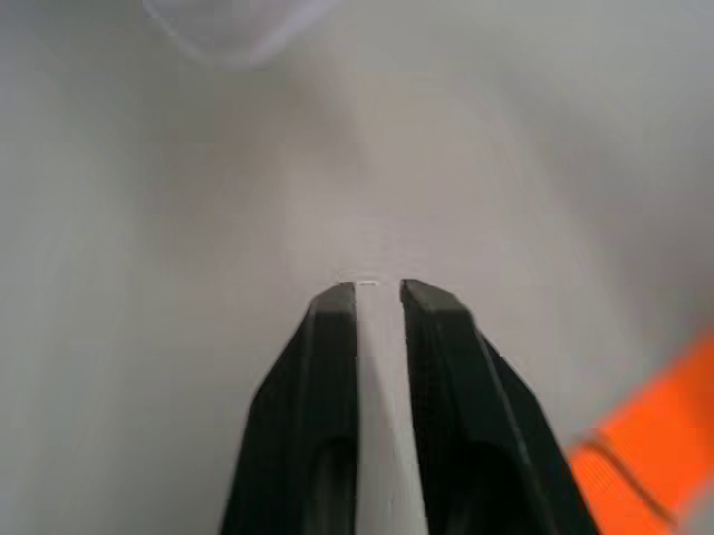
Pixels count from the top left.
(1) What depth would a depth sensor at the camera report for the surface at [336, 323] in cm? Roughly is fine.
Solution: 7
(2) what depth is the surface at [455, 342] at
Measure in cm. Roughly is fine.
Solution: 7
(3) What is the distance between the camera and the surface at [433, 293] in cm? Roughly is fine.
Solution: 8
